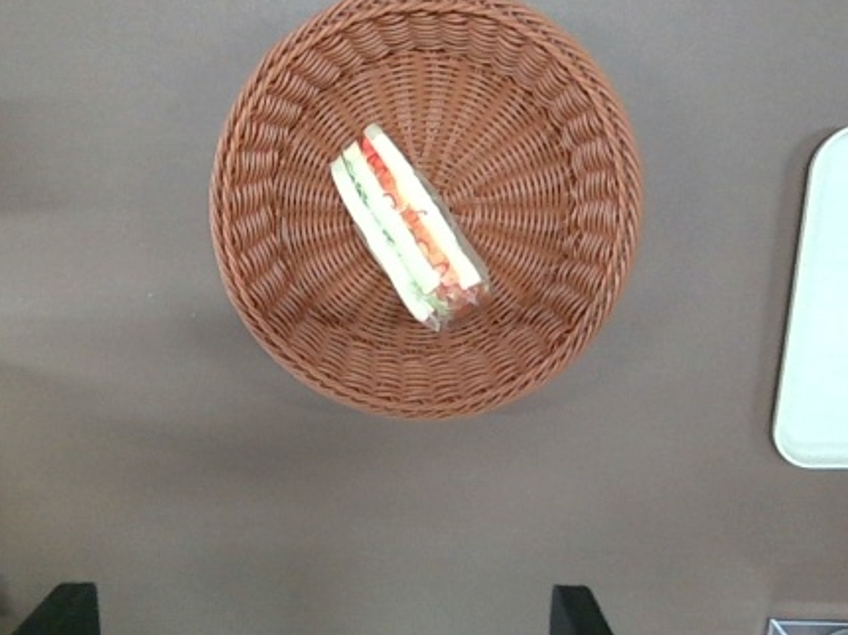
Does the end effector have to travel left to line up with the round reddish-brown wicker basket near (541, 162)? nope
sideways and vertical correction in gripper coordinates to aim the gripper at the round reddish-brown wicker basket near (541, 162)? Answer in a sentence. The gripper should go 124 millimetres to the right and 121 millimetres up.
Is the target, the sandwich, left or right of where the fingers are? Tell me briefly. Right, as far as I can tell.
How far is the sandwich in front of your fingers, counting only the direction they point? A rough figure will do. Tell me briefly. About 336 millimetres.
